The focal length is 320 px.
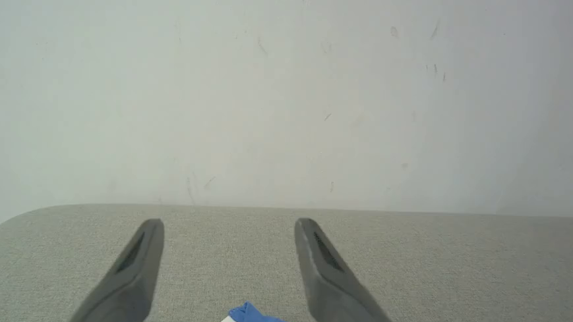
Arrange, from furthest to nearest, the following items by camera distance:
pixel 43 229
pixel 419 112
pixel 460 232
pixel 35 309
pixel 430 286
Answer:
pixel 419 112 > pixel 460 232 > pixel 43 229 > pixel 430 286 > pixel 35 309

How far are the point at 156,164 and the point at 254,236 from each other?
0.911 feet

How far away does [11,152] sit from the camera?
0.52 metres

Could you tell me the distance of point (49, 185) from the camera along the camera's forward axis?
55.4 cm

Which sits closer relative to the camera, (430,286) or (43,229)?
(430,286)

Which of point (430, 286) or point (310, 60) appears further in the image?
point (310, 60)

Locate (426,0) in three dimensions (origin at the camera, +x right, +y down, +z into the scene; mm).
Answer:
(201, -232, 527)

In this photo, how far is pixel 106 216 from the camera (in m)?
0.42

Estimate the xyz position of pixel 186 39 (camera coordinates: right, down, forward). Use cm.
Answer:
(-15.3, -18.6, 50.3)

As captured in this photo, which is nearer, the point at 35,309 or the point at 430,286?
the point at 35,309

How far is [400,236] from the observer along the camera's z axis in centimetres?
42.6

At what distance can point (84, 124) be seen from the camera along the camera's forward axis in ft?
1.72

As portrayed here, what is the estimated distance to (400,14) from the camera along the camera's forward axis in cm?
52.9

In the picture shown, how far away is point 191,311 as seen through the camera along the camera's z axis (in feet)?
0.84

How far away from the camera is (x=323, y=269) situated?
8.2cm

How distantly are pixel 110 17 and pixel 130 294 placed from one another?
1.737 feet

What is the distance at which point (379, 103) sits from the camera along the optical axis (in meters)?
0.57

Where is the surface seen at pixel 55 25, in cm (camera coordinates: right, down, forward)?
(-35.2, -21.1, 47.0)

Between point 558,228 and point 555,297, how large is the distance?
0.702ft

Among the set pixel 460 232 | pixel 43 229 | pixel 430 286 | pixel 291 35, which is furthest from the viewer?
pixel 291 35

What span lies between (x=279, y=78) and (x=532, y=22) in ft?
1.29

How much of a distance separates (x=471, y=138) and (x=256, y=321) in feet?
1.80

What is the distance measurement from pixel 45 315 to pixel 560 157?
0.83 metres
